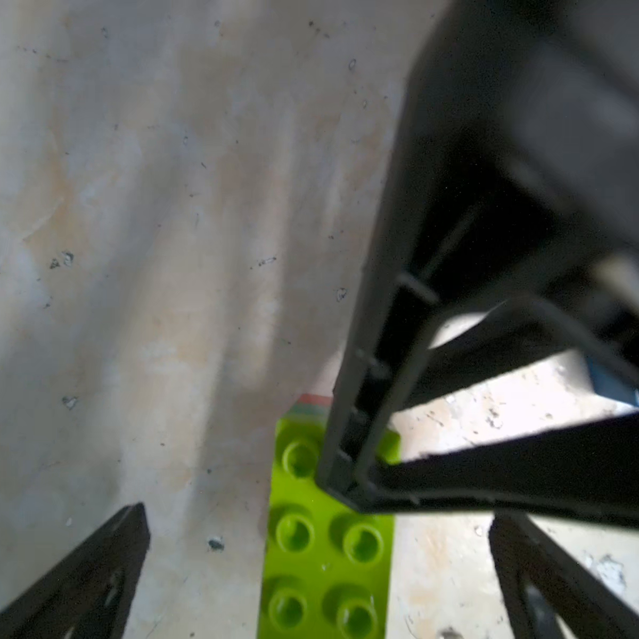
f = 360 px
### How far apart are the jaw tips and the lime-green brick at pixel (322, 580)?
0.5 inches

